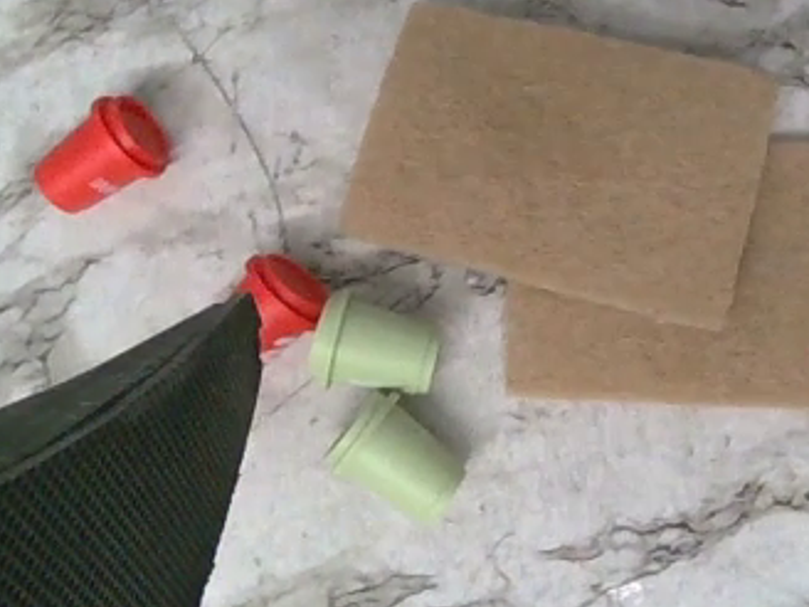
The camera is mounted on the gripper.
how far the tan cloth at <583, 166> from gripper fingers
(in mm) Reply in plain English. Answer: About 216 mm from the tan cloth at <583, 166>.
